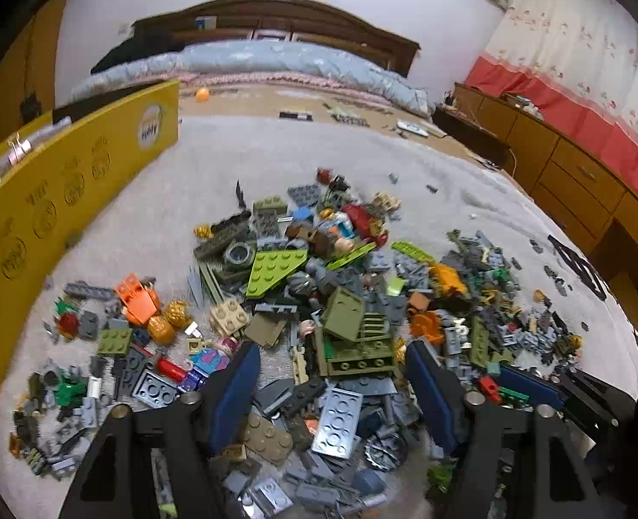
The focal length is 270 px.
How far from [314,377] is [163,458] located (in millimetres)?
83

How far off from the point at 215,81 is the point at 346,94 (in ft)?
1.93

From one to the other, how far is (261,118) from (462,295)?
1.579 ft

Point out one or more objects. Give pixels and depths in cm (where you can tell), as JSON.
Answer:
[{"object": "fuzzy white blanket", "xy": [161, 210], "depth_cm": 19.2}, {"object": "yellow box", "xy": [68, 175]}, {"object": "flat gray-blue plate", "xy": [339, 417], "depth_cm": 9.7}]

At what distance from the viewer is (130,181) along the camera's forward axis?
0.730ft

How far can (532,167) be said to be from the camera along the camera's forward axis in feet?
3.68

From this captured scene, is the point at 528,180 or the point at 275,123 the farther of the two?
the point at 528,180

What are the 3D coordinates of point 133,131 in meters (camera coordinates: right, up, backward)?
(-0.195, 0.137, -0.201)

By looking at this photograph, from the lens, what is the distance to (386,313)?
5.50 inches

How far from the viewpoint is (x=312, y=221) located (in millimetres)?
197

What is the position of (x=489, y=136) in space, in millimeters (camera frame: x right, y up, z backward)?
(999, 752, -1204)

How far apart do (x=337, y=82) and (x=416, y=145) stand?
79.8 cm

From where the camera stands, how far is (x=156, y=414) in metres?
0.06

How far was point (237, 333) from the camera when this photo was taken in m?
0.13

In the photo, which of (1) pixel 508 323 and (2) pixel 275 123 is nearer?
(1) pixel 508 323

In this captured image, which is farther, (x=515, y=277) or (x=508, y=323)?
(x=515, y=277)

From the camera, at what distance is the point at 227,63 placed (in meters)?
0.89

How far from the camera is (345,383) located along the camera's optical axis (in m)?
0.11
